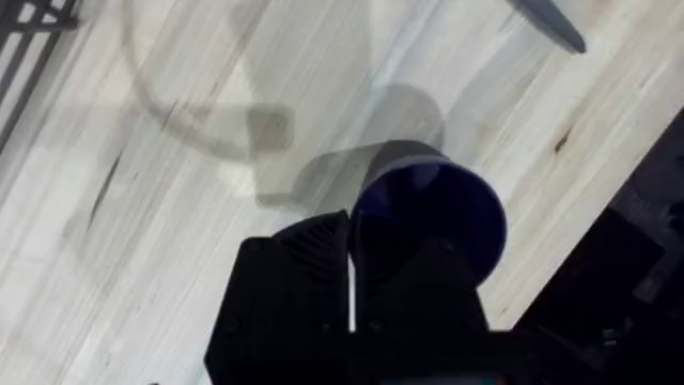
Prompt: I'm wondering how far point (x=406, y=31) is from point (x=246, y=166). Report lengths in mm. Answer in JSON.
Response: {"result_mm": 139}

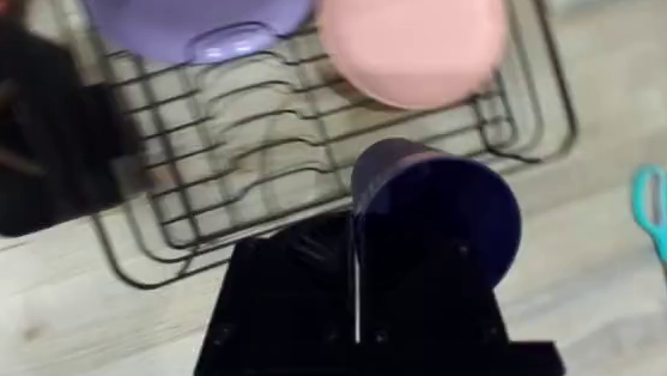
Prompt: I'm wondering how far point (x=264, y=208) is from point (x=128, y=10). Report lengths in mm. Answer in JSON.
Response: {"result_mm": 208}

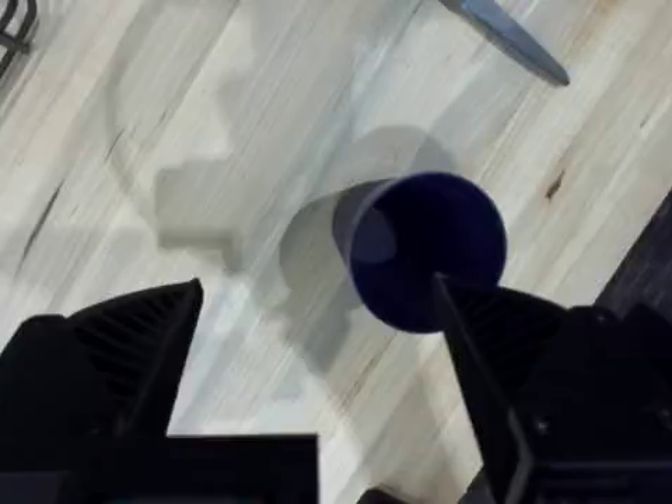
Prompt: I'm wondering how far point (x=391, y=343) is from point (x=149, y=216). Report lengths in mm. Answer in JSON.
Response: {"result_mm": 179}

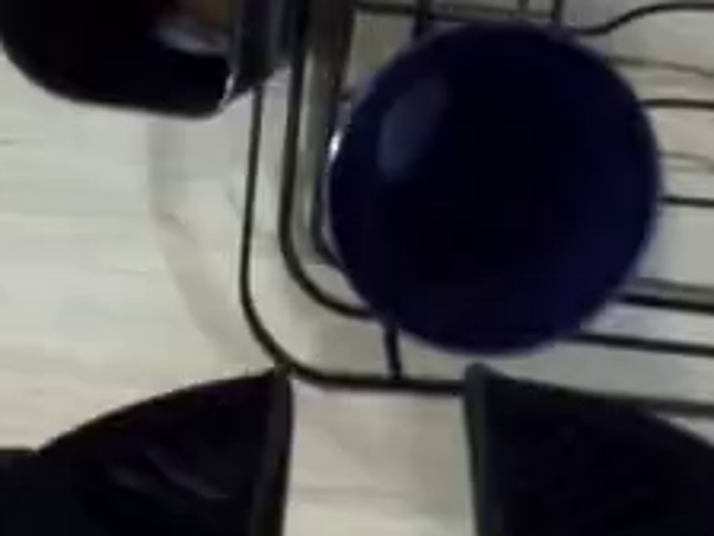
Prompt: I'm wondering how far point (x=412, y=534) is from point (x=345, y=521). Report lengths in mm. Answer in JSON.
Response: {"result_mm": 24}

